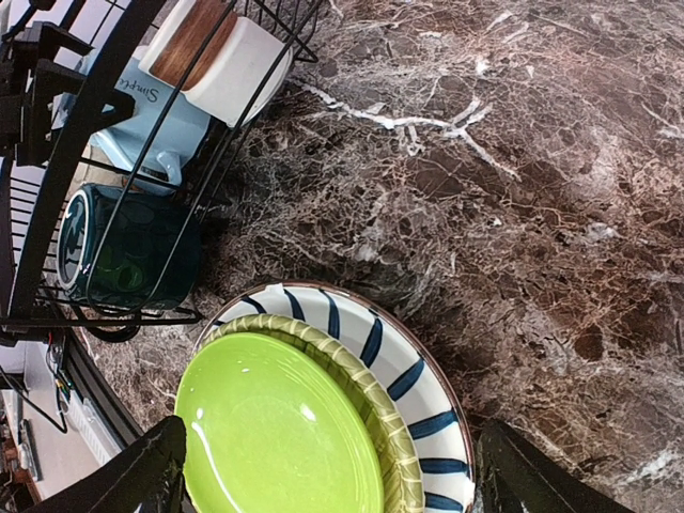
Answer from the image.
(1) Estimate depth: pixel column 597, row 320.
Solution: 143 mm.
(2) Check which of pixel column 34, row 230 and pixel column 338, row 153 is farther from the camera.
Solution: Pixel column 338, row 153.
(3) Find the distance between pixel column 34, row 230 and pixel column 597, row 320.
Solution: 275 mm.
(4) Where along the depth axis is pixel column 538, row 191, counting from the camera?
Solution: 167 mm.
